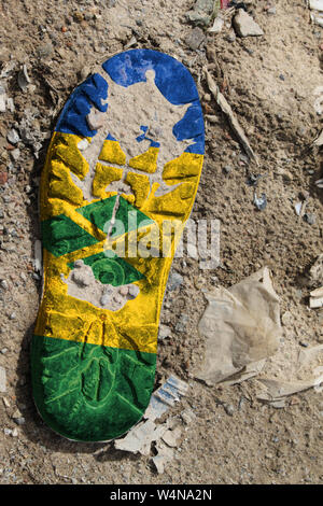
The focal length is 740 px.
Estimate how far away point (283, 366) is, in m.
0.56
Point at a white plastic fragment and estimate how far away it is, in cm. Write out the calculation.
Location: (239, 328)
Edges: (215, 383), (265, 267)
Apparent span = √((265 - 215)² + (383 - 267)²) = 126 px
Physical span ≈ 9.6 cm
Distance from the camera = focal length × physical span / apparent span = 740 × 9.6 / 126 = 56.4 cm
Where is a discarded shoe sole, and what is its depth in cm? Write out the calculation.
Location: (102, 218)
Edges: (76, 437), (144, 50)
Apparent span = √((144 - 76)² + (437 - 50)²) = 393 px
Physical span ≈ 28.4 cm
Distance from the camera = focal length × physical span / apparent span = 740 × 28.4 / 393 = 53.5 cm
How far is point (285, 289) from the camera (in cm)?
57.0
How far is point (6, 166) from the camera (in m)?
0.54
